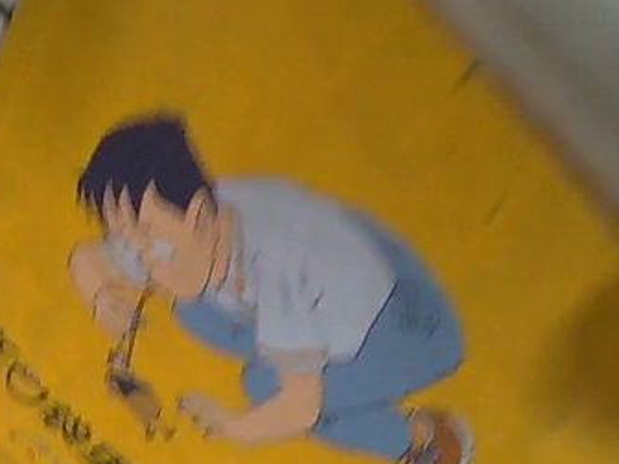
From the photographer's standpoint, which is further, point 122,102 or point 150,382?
point 150,382

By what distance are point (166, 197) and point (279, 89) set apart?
0.035 meters

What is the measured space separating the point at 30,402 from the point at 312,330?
0.343 ft

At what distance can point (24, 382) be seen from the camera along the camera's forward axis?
19.4 centimetres

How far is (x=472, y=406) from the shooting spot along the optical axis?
127 millimetres

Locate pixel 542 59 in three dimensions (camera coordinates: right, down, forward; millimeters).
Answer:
(33, -24, 108)

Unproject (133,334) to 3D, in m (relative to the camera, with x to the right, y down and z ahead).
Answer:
(-0.040, 0.023, 0.163)

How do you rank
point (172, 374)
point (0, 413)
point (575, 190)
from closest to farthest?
point (575, 190), point (172, 374), point (0, 413)

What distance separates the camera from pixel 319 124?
11.6 centimetres

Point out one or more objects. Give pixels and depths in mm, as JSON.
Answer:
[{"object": "cover", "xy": [258, 299], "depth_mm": 140}]

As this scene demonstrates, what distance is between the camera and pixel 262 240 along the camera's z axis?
133 millimetres

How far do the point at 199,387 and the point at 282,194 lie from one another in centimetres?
5.8

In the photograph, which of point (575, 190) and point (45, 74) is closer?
point (575, 190)

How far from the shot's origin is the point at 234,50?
0.117 metres

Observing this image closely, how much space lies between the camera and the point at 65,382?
18.5 centimetres

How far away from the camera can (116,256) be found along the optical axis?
0.154 metres

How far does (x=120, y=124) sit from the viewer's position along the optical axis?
0.446 ft

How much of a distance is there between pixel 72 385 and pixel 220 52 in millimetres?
107
